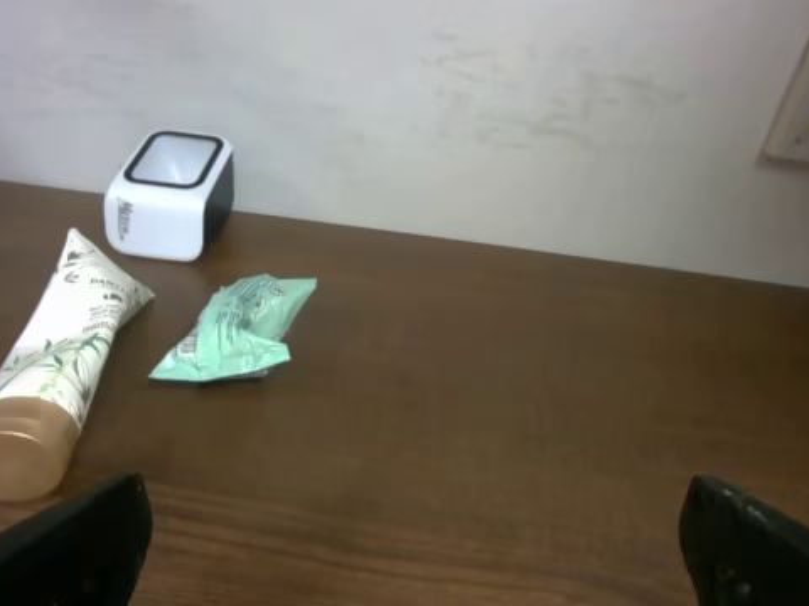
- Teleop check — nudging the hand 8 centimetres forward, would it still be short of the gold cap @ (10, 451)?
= Yes.
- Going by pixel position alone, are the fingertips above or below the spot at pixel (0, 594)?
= Above.
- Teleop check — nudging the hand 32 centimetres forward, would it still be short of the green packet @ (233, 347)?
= No.
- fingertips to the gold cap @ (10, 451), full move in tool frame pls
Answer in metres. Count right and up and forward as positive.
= (-0.198, -0.107, 0.137)
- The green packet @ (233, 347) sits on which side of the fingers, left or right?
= left
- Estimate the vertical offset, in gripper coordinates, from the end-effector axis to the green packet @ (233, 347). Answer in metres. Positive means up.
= -0.101
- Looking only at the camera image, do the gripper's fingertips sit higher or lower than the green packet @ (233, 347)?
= Lower.
